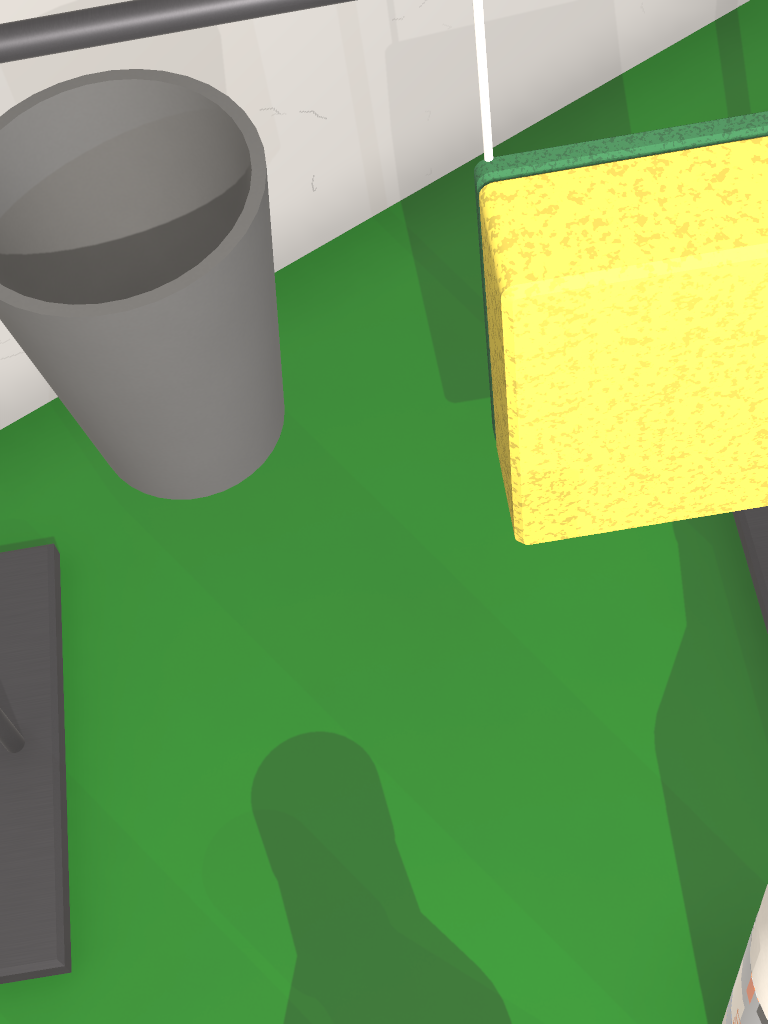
The surface at (485, 393) lies at a distance from the surface at (301, 580) of about 106 millimeters.
For the surface at (485, 393) versus the sponge at (628, 326), closer to the camera is the sponge at (628, 326).
Of the cup at (130, 227) and the surface at (4, 99), the one with the larger depth is the surface at (4, 99).
Of the two, the surface at (7, 765) and the surface at (461, 214), the one nearest the camera is the surface at (7, 765).
The distance from the camera to the surface at (301, 580) comes out to 587 millimeters.
The surface at (6, 629) lies at roughly 576 millimeters from the camera.
As the crow flies, the surface at (7, 765) to the sponge at (628, 326) is 310 millimeters.
The surface at (47, 952) appears at a camera distance of 513 millimeters.
